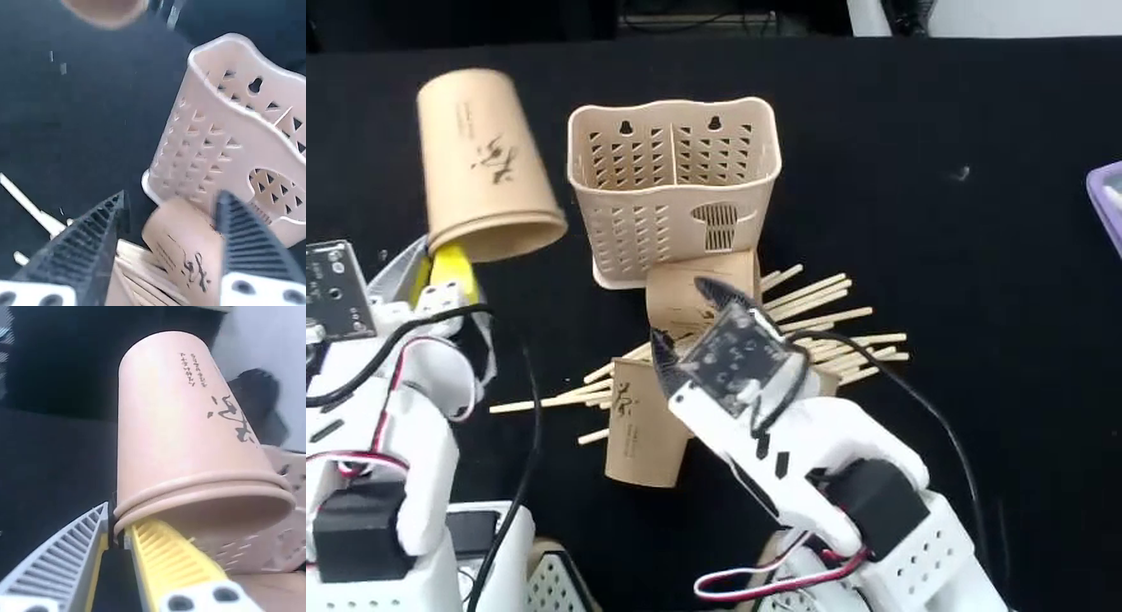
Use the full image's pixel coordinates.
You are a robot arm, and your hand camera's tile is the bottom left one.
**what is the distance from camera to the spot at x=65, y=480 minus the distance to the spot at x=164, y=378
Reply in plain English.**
27.2 cm farther.

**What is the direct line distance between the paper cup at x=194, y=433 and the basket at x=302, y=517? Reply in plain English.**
It comes to 21.0 cm.

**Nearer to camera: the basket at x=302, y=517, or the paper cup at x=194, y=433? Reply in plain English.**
Pretty sure it's the paper cup.

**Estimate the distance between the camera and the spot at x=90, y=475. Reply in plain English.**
About 42.8 cm from the camera.

